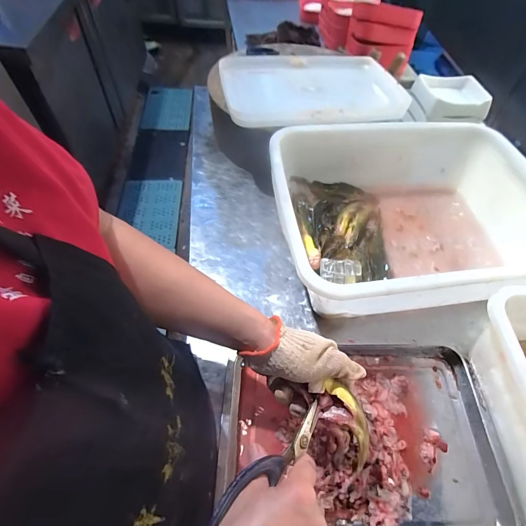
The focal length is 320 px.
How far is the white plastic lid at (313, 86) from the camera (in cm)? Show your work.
Opposite edges: (222, 95), (411, 96)
Physical size ≈ 39.1 cm
Apparent size = √((411 − 222)² + (96 − 95)²) = 189 px
Depth = focal length × physical size ÷ apparent size = 320 × 39.1 ÷ 189 = 66.2 cm
